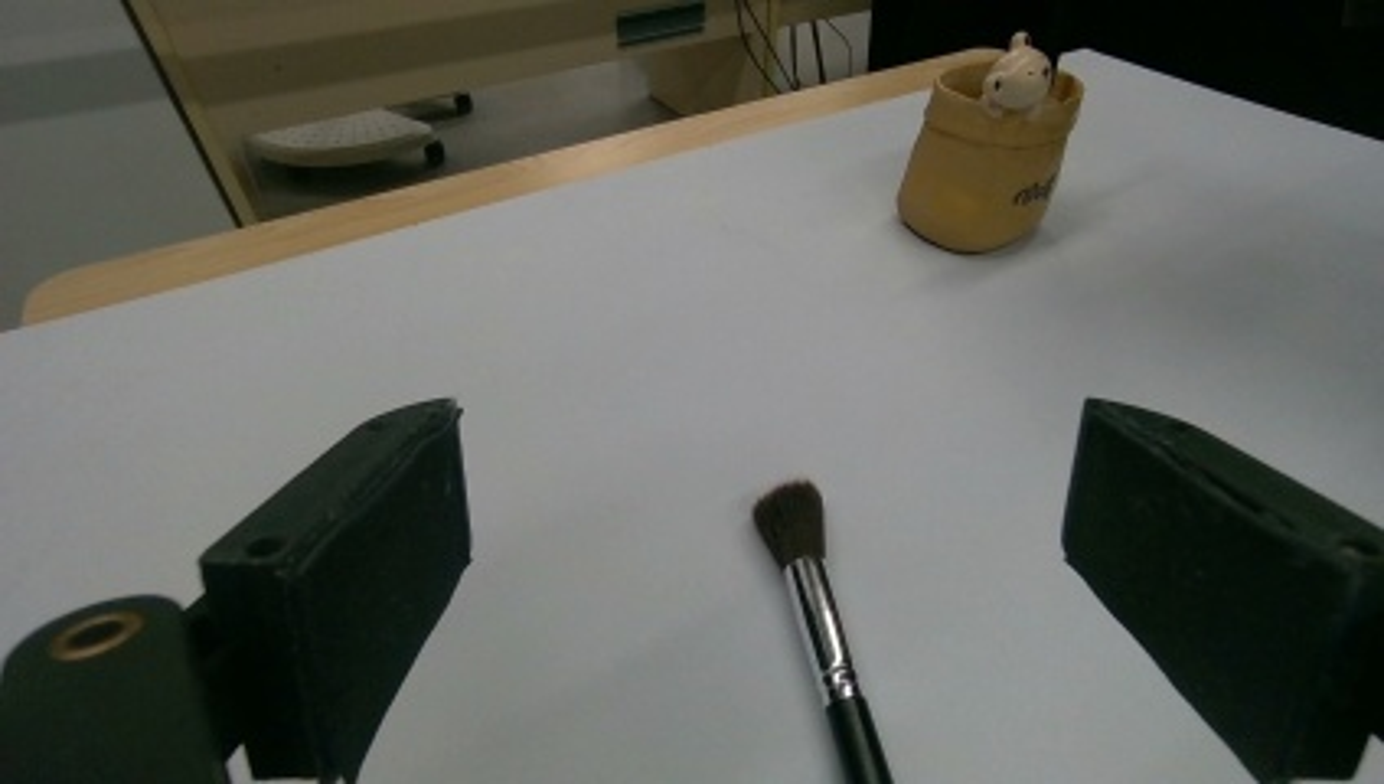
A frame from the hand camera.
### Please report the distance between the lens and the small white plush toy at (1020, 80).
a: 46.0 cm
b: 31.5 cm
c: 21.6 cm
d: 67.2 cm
b: 31.5 cm

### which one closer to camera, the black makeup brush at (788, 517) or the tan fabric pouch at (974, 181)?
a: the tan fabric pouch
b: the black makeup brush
b: the black makeup brush

